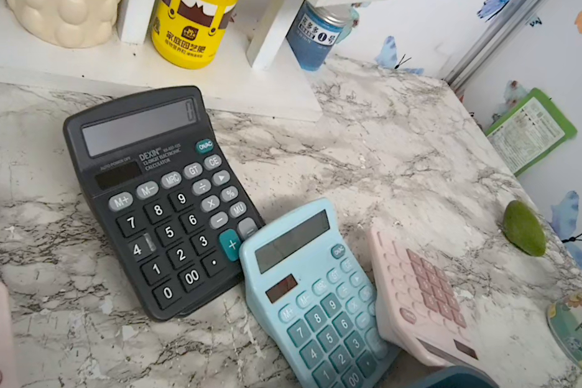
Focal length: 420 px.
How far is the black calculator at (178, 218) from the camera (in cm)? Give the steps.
Actual size ≈ 15.2 cm
Opposite edges: (120, 98), (216, 297)
Size in the image = √((216 - 120)² + (297 - 98)²) = 221 px
Depth = focal length × actual size / size in the image = 420 × 15.2 / 221 = 28.9 cm
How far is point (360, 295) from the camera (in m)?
0.371
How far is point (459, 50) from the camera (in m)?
0.799
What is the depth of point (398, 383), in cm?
35.6
